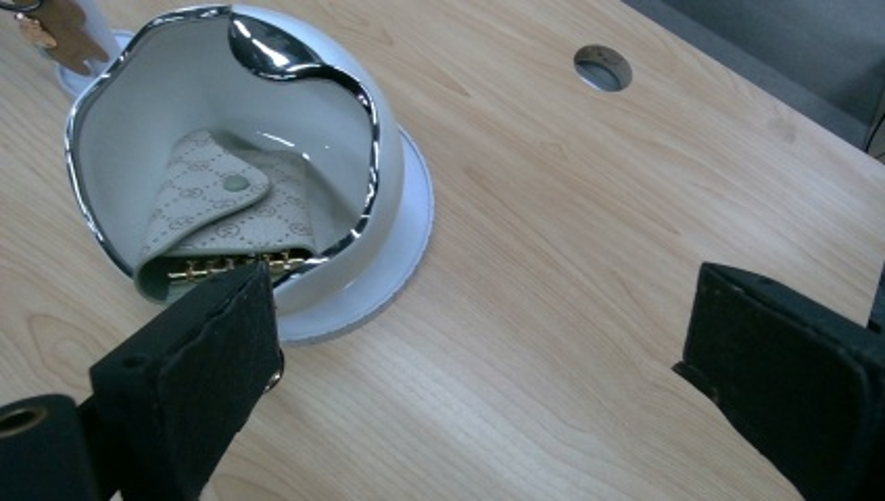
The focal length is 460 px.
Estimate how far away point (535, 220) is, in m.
0.297
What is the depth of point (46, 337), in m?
0.227
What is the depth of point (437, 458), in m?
0.232
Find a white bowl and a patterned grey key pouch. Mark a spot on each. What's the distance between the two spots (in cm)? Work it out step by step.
White bowl: pixel (284, 99), depth: about 23.4 cm
Patterned grey key pouch: pixel (232, 211), depth: about 17.8 cm
Gap in the image plane: about 6.3 cm
Depth gap = 23.4 - 17.8 = 5.6 cm
Straight-line distance = sqrt(gap in the image plane^2 + depth gap^2) = sqrt(6.3^2 + 5.6^2) = 8.4 cm
